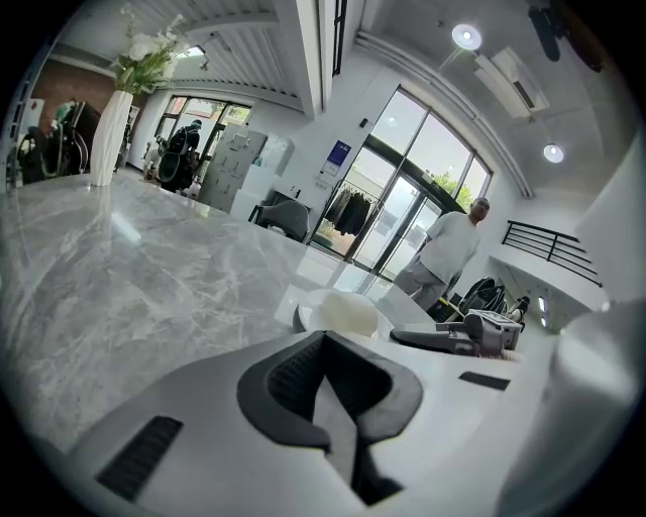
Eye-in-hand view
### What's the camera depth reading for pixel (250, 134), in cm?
That's 214 centimetres.

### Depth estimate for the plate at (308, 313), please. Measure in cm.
I'd say 21 centimetres.

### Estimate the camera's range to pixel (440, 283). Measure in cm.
Approximately 118 centimetres.

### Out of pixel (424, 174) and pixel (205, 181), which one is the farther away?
Pixel (424, 174), by depth.

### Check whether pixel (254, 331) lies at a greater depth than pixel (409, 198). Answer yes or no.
no

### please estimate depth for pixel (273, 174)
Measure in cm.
It's roughly 238 centimetres from the lens.

